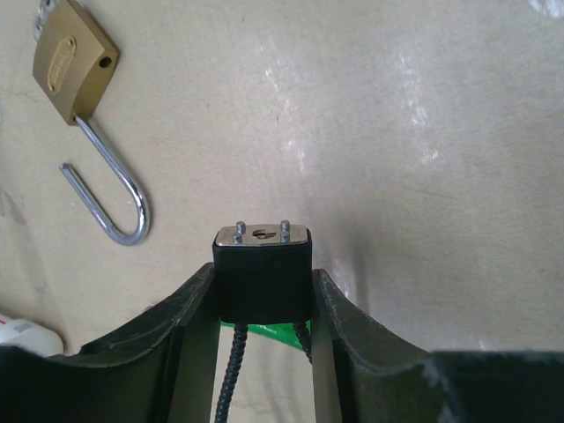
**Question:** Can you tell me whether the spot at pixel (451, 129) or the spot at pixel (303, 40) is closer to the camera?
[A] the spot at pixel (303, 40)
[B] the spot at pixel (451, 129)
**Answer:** B

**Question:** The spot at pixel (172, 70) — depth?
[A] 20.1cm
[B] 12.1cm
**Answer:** A

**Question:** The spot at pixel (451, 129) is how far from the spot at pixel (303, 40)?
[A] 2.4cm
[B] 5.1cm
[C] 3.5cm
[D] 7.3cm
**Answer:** D

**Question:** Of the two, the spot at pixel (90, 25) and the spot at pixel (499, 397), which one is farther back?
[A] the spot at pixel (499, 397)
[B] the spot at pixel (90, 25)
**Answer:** B

